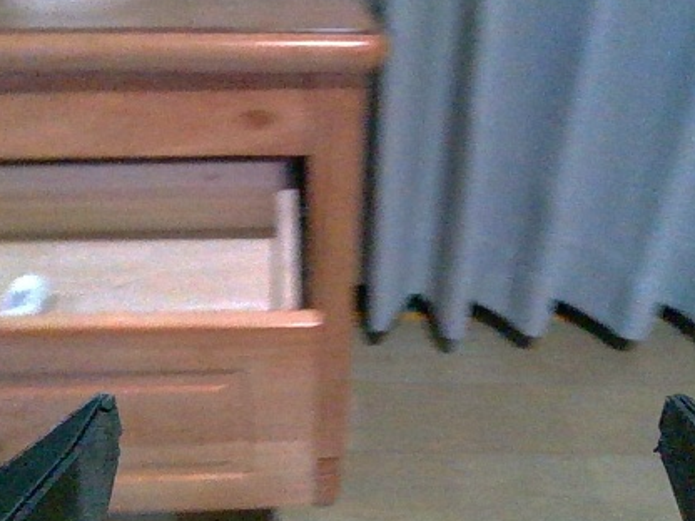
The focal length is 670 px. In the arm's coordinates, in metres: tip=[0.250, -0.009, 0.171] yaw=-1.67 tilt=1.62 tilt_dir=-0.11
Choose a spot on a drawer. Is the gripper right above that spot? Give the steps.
Drawer: pixel (49, 396)
Spot straight below the gripper: below the image
Gap right in the image ≈ -0.174 m
Gap up in the image ≈ 0.227 m
Image right, in the arm's axes = (cos(yaw), sin(yaw)) = (cos(-1.67), sin(-1.67)) = (-0.099, -0.995)
Image up, in the arm's axes = (-sin(yaw), cos(yaw)) = (0.995, -0.099)
Move = gap right · image right + gap up · image up = -0.174 · (-0.099, -0.995) + 0.227 · (0.995, -0.099) = (0.243, 0.151) m
Target = tip + move = (0.250, -0.009) + (0.243, 0.151) = (0.493, 0.142) m
Distance to move = √(0.243² + 0.151²) = 0.286 m
Lined up (within 0.02 m)? 0.286 ≥ 0.02, so no
